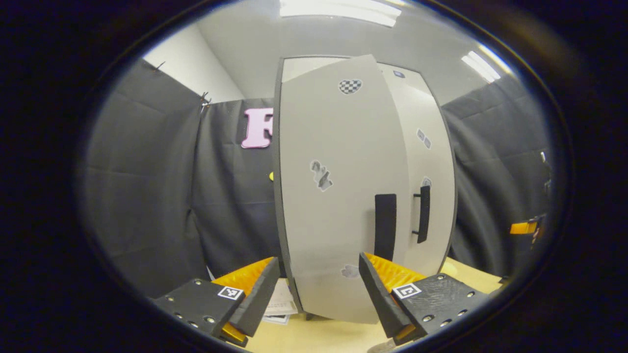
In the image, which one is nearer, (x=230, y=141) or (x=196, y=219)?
(x=196, y=219)

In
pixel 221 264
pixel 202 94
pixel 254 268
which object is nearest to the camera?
pixel 254 268

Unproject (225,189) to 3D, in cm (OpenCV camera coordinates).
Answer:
(-47.6, 6.8, 75.3)

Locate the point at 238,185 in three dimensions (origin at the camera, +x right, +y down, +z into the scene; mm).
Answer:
(-406, 41, 777)

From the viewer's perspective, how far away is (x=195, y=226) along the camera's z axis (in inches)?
25.15

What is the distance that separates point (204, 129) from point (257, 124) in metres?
0.373

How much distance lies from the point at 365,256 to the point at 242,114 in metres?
1.028

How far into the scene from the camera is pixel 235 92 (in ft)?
5.001

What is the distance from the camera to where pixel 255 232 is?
2.460 ft

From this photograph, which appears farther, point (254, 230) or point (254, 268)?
point (254, 230)

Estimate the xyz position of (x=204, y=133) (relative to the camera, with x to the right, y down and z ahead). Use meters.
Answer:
(-0.687, -0.327, 0.775)

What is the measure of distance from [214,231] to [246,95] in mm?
2110

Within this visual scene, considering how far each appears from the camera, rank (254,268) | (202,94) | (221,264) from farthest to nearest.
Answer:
(202,94)
(221,264)
(254,268)

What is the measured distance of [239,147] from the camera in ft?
2.667

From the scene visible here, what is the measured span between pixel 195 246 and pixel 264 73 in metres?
2.113

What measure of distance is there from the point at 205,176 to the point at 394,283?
37.11 inches

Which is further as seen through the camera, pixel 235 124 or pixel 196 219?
pixel 235 124

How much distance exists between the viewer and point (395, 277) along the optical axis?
0.083 m

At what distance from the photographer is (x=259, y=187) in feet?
2.636

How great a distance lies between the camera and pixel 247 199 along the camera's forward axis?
774 mm

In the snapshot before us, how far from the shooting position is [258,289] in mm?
77

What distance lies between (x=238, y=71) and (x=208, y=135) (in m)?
1.347

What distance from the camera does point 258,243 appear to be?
0.739m
